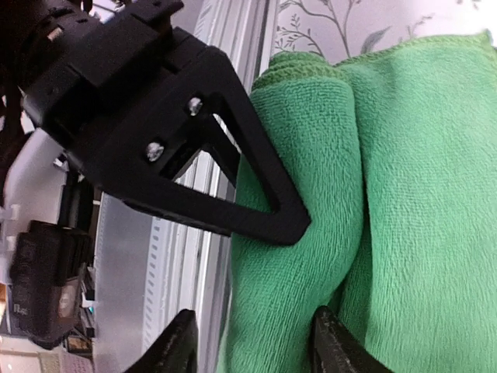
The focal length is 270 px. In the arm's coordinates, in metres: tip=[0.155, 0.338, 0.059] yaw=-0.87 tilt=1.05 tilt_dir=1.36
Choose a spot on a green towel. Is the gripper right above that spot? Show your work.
Green towel: at (384, 136)
Where the gripper would land: (253, 319)
Gap right in the image: about 0.052 m
Gap up in the image: about 0.066 m
Image right, in the arm's axes = (cos(yaw), sin(yaw)) = (cos(-0.87), sin(-0.87)) = (0.645, -0.764)
Image up, in the arm's axes = (-sin(yaw), cos(yaw)) = (0.764, 0.645)
Move = gap right * image right + gap up * image up = 0.052 * (0.645, -0.764) + 0.066 * (0.764, 0.645) = (0.084, 0.003) m
Goal = tip + move = (0.155, 0.338) + (0.084, 0.003) = (0.239, 0.341) m
Length of the move = sqrt(0.084^2 + 0.003^2) = 0.084 m
Lined up (within 0.02 m)? 0.084 >= 0.02, so no
